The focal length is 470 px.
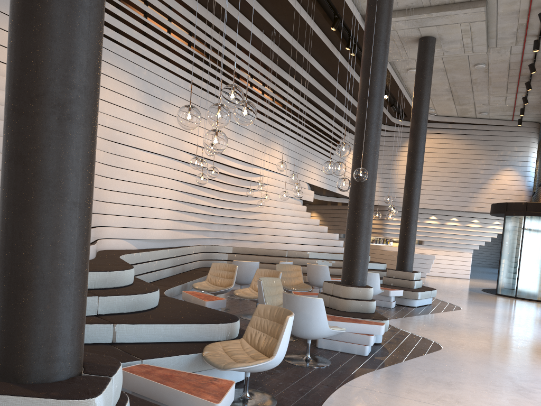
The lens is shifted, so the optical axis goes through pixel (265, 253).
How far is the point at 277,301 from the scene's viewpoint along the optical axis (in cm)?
644

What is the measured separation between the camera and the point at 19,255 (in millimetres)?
1913

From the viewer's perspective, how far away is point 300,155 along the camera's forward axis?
13.3m

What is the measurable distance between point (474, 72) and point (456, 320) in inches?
303

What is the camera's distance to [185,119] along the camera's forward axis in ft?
10.3

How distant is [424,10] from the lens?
9419 mm

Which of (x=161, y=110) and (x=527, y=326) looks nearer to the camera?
(x=161, y=110)

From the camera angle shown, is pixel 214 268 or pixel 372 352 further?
pixel 214 268

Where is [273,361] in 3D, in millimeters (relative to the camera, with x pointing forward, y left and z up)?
(3651, -69, -845)

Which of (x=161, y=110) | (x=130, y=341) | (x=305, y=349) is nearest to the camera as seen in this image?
(x=130, y=341)

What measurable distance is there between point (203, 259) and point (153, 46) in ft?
16.3

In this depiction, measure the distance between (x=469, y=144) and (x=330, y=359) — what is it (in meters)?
15.2

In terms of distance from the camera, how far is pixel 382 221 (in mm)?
19081

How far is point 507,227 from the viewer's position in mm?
13741

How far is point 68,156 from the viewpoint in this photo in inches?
76.7

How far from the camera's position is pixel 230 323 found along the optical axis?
14.0 ft

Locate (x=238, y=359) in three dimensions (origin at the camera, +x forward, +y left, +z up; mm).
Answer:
(3811, 217, -865)

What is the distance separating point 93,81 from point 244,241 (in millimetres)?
9631

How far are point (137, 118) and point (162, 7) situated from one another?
2026 mm

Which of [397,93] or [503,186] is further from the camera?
[503,186]

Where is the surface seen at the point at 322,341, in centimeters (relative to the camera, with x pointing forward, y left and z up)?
(580, -71, -109)

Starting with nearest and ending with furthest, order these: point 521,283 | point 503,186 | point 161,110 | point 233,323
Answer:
point 233,323
point 161,110
point 521,283
point 503,186

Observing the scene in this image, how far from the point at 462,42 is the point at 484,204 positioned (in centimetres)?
851
